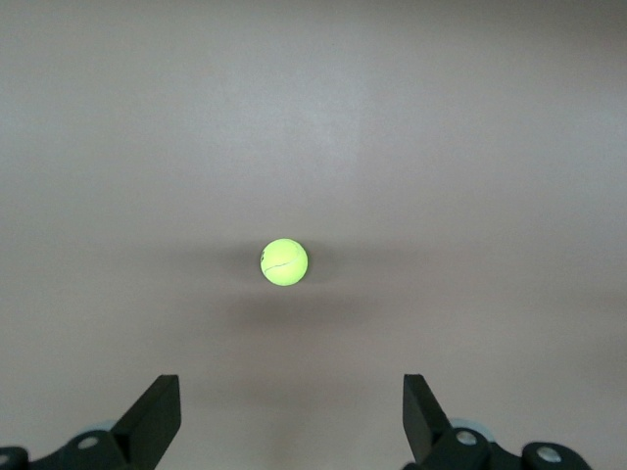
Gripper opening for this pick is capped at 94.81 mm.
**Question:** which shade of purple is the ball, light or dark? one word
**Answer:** Yellow-green

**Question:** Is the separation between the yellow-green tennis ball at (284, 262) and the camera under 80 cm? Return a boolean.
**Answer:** True

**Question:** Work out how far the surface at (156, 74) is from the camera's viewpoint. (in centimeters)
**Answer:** 50.8

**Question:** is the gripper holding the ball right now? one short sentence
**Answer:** No, the ball is out ahead of the fingers and not gripped.

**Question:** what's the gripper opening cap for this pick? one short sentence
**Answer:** The gripper opening is capped at 94.81 mm.

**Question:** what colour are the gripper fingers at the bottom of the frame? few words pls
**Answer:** Black

